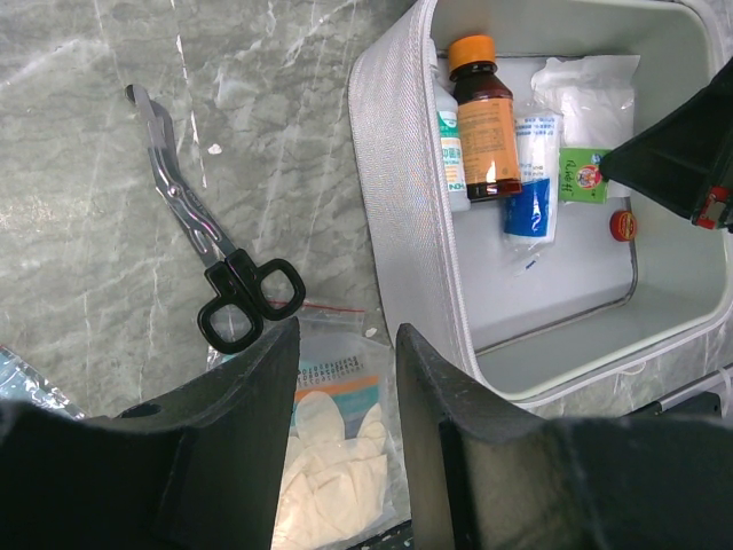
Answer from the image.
- Does the green box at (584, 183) lie closer than 10 cm to the tips of the claw?
- No
- Moving forward 23 cm along where it's aimed, does the hand stay short of the white bottle?
- No
- In this wrist-cam shot, is the white bottle on the left or the right side of the fingers?
- Right
